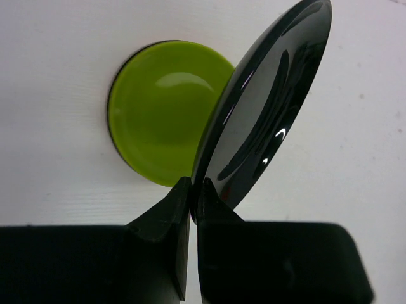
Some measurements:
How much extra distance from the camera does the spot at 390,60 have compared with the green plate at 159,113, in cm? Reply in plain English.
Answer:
Estimated 12.4 cm.
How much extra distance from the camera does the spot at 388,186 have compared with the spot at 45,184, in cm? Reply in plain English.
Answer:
Estimated 17.3 cm.
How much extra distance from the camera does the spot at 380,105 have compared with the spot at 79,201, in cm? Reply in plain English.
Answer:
Estimated 12.5 cm.
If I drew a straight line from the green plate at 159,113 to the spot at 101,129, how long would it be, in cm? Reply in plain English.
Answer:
I get 6.4 cm.
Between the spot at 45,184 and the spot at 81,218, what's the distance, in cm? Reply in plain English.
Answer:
It's about 5.1 cm.
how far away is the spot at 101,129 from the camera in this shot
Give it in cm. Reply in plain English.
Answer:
I'd say 26.0 cm.
